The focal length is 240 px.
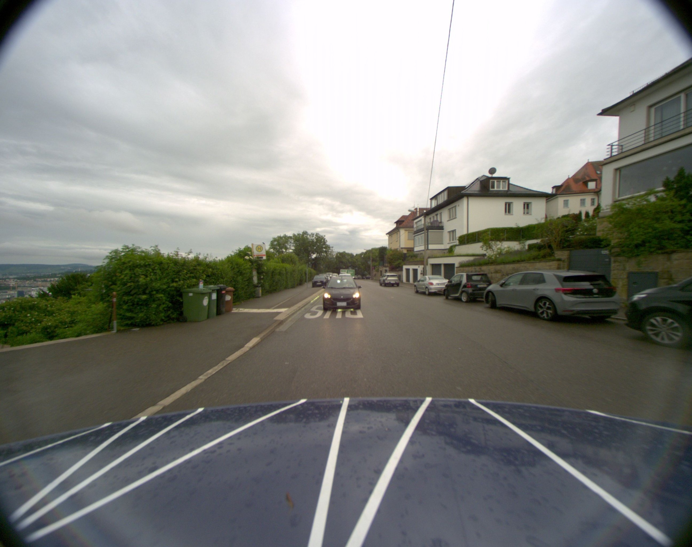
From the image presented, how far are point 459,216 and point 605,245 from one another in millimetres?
23267

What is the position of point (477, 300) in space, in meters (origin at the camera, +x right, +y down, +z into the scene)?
(7.19, 1.34, 13.41)

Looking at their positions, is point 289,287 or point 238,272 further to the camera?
point 289,287

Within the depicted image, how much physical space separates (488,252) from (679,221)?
11.9 metres

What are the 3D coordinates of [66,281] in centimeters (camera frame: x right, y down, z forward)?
(-3958, 80, 3420)

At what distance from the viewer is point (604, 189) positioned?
14.2 meters

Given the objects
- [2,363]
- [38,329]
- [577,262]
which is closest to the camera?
[2,363]

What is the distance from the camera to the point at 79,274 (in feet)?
117

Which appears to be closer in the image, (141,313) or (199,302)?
(141,313)

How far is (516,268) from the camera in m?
14.4

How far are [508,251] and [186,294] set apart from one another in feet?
60.1

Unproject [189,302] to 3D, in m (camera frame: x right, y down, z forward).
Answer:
(-4.62, 0.77, 7.10)

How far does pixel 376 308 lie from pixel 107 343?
9.03 m

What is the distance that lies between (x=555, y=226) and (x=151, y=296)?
17.4 m

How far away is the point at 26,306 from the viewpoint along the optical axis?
1978cm

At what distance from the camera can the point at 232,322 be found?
7809mm

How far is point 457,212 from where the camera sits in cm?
3209

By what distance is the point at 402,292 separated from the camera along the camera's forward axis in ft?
67.0

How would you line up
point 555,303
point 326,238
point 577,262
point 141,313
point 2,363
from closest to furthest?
1. point 2,363
2. point 141,313
3. point 555,303
4. point 577,262
5. point 326,238

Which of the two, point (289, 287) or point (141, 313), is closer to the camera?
point (141, 313)

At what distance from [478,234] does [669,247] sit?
16307 mm

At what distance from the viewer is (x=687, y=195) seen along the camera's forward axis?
28.5 feet

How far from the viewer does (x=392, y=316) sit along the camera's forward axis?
9.07 meters
